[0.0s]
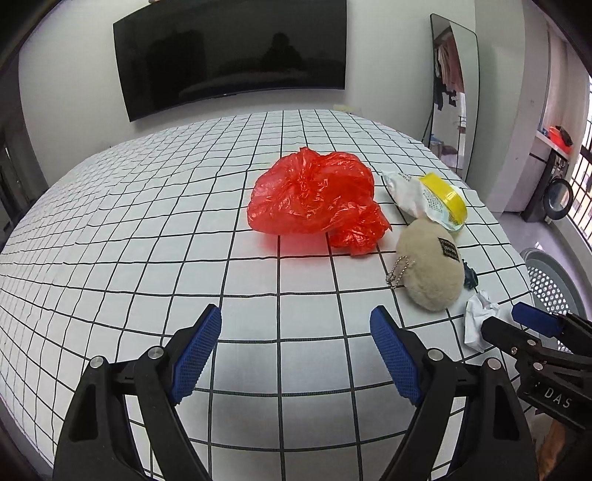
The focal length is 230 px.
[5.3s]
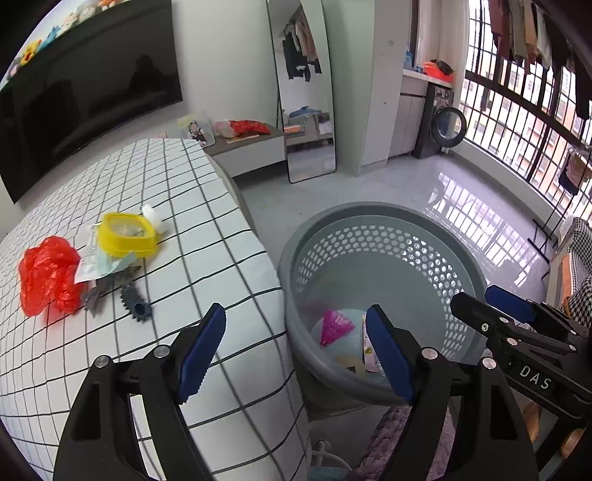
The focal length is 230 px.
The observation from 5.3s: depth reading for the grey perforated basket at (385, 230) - 32.8 centimetres.
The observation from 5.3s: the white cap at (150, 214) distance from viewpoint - 20.6 centimetres.
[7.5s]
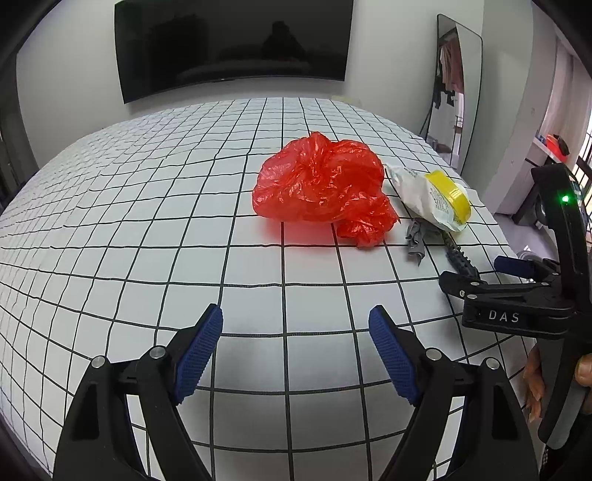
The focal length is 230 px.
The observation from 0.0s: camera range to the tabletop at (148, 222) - 24.5 centimetres.
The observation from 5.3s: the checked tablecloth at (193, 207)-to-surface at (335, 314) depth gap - 17.7 centimetres.
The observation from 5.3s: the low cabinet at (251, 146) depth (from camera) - 126.3 centimetres.
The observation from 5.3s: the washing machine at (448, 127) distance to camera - 175.4 centimetres.
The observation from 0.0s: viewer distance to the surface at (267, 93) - 112.0 centimetres.
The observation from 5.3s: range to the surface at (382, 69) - 106.1 centimetres.
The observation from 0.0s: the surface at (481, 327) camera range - 12.0 centimetres.
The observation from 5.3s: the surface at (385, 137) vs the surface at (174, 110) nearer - The surface at (174, 110).
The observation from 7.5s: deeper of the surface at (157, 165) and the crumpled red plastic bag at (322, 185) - The surface at (157, 165).
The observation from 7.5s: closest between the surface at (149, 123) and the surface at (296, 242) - The surface at (296, 242).
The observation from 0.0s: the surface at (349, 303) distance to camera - 16.8 centimetres.
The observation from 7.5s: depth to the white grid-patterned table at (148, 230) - 19.6 centimetres.
